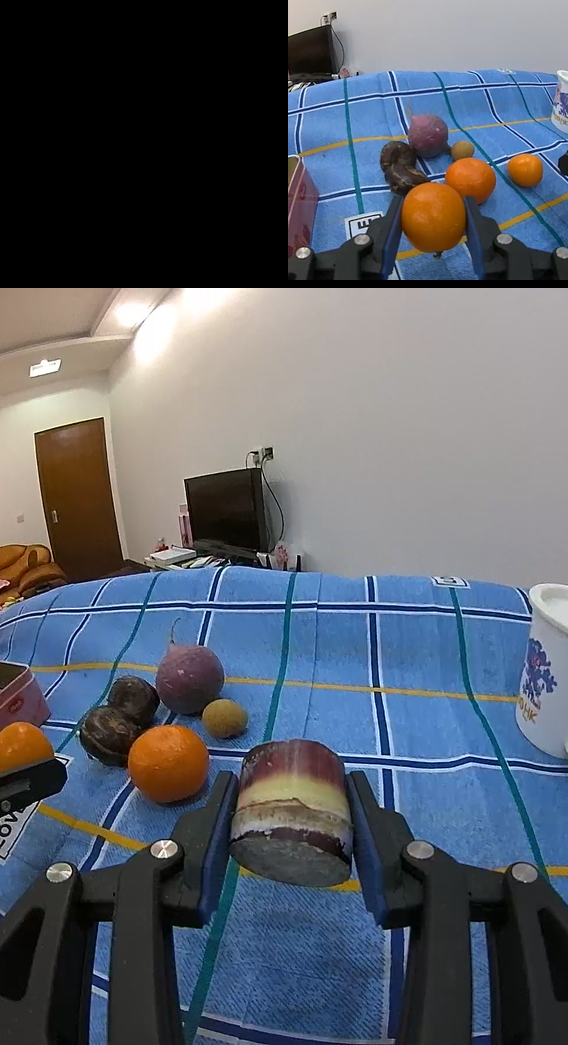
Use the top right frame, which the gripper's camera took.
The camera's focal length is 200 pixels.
Compared to 4 inches, is the purple round root at [428, 135] wider? (yes/no) Answer: No.
How far is the purple round root at [428, 135] from me, looking through this camera? Tell me briefly. Answer: The purple round root at [428, 135] appears at a camera distance of 8.3 inches.
